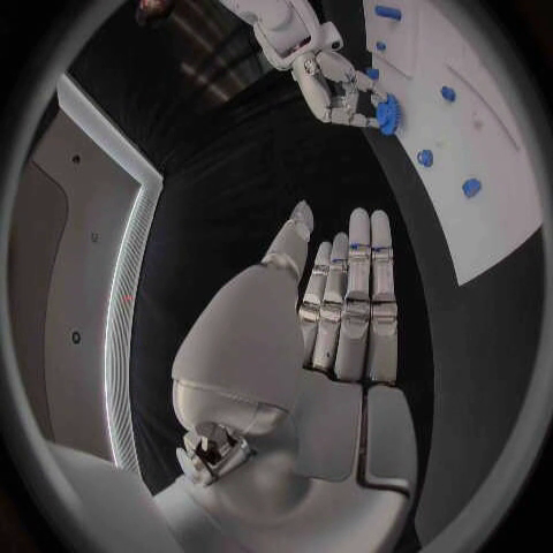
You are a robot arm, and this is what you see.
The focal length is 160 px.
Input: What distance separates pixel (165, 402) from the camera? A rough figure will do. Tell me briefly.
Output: I'd estimate 66 cm.
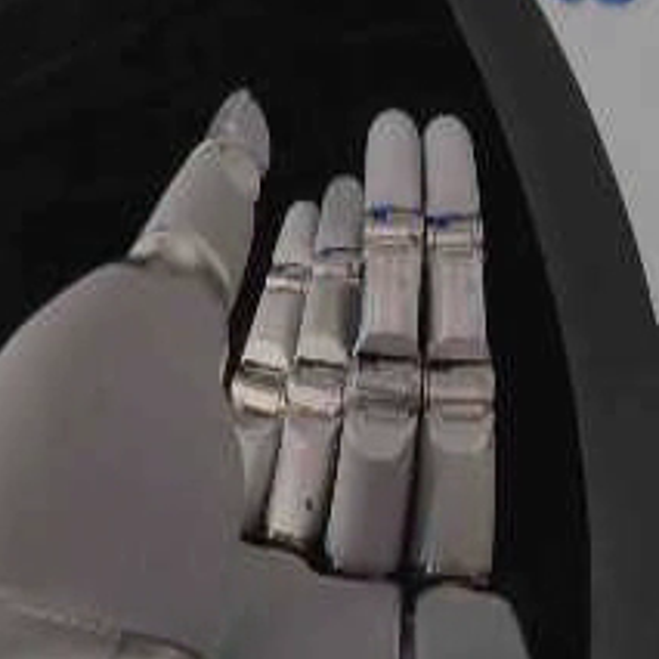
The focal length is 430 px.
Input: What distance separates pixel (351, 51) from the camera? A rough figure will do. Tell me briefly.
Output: I'd estimate 69 cm.
